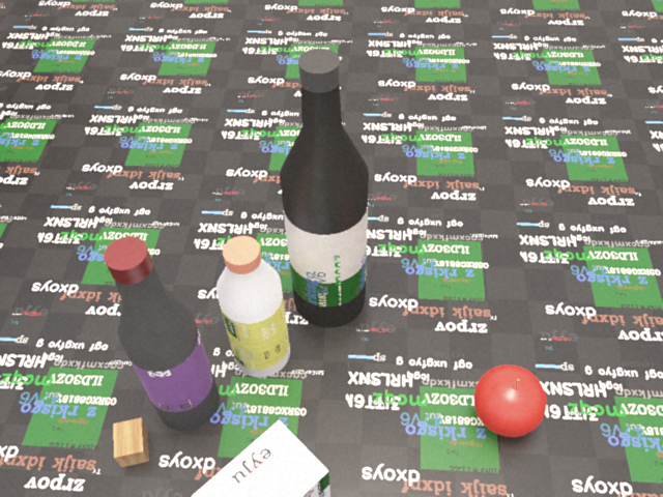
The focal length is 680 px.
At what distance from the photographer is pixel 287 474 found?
527mm

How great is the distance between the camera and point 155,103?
93.2 cm

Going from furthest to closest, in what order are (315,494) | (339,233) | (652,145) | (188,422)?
(652,145) → (188,422) → (339,233) → (315,494)

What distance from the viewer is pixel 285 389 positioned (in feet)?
2.156

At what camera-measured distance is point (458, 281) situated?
2.404 feet

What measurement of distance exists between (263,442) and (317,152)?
0.772 ft

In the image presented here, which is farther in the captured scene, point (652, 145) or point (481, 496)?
point (652, 145)

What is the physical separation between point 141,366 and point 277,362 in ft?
0.503

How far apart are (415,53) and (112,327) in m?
0.581

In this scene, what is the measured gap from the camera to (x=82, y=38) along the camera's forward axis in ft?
3.382

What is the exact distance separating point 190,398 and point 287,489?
12.6 centimetres

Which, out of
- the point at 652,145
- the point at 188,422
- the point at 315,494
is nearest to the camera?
the point at 315,494

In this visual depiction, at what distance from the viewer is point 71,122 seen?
910 mm

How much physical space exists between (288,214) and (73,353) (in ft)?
0.923

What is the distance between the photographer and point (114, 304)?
2.375 feet

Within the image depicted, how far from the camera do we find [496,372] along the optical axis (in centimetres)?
60.6

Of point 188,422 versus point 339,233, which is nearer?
point 339,233

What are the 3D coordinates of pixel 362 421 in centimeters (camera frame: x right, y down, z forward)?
(2.9, 16.2, 63.5)

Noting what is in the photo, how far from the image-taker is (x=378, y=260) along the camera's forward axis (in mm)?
753

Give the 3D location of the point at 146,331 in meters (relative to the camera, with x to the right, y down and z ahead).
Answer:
(-0.140, 0.063, 0.512)

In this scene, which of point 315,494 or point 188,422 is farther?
point 188,422

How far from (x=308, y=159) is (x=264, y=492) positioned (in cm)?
26.0

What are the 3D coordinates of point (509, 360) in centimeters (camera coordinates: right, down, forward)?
(17.6, 11.1, 67.1)
